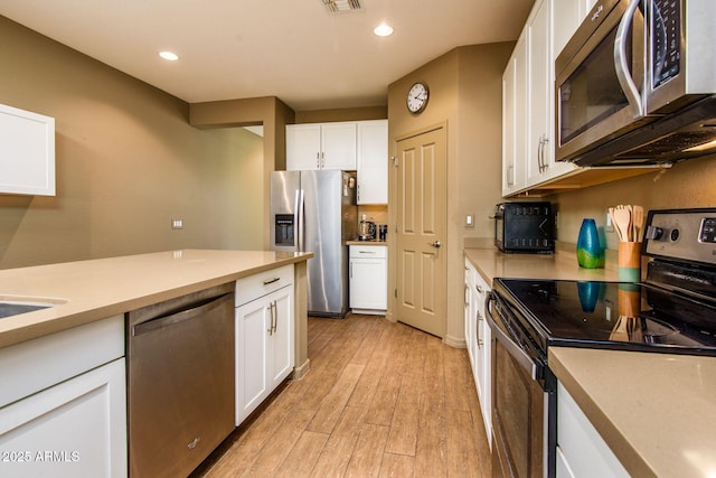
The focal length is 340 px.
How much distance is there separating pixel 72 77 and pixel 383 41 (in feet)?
9.19

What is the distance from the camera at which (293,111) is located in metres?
4.75

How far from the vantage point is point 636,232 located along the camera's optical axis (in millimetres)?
1396

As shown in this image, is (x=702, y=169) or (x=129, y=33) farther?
(x=129, y=33)

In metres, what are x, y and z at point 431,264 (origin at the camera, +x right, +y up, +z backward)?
(0.72, -0.25, -3.33)

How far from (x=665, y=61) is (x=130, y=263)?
2212mm

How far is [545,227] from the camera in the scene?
97.8 inches

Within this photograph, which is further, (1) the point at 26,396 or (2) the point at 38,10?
(2) the point at 38,10

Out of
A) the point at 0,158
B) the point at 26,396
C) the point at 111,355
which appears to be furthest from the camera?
the point at 0,158

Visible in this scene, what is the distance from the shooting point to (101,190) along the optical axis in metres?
3.33

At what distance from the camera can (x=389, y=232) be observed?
3.85 metres

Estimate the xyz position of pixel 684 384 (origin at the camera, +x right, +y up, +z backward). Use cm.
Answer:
(50, -22, -52)

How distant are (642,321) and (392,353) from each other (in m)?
2.25

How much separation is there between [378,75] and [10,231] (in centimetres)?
350

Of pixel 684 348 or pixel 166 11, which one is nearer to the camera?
pixel 684 348

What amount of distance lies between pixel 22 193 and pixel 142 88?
6.29 feet

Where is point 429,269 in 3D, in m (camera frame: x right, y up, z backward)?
(0.70, -0.30, -3.36)

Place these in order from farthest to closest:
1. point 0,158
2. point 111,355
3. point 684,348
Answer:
point 0,158 > point 111,355 > point 684,348

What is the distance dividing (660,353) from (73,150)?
410cm

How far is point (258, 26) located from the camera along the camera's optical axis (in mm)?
2742

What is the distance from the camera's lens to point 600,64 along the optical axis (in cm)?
101

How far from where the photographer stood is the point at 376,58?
326 cm

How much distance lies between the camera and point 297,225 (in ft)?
13.3
